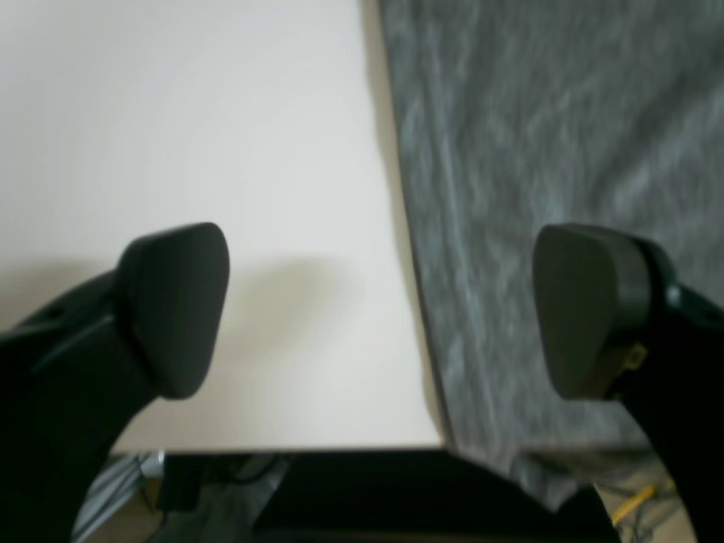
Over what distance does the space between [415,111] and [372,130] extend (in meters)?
0.02

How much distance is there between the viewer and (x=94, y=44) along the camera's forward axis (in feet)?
0.67

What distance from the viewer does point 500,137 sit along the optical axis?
166 millimetres

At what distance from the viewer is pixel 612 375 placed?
70 mm

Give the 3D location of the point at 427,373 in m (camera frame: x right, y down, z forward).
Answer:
(0.030, 0.047, 0.186)

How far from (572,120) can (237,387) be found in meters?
0.20

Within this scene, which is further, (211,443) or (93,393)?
(211,443)

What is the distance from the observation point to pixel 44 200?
223 mm

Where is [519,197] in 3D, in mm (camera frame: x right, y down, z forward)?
(66, -31, 167)

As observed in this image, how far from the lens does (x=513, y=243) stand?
0.557 ft

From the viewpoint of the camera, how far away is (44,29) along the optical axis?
0.21 metres

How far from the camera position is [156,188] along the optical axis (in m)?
0.21

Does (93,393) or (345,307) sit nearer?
(93,393)

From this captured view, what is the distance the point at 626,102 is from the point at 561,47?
34mm

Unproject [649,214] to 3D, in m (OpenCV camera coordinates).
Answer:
(0.116, -0.023, 0.156)

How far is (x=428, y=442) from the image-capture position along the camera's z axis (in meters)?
0.19

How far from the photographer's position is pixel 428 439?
0.19 meters

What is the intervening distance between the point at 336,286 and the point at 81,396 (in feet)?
0.43

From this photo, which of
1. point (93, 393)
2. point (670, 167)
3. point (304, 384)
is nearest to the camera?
point (93, 393)

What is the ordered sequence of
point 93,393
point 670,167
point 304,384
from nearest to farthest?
1. point 93,393
2. point 670,167
3. point 304,384

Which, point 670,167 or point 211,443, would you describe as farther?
point 211,443

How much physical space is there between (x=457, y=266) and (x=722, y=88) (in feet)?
0.40

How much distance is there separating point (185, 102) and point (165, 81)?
14mm
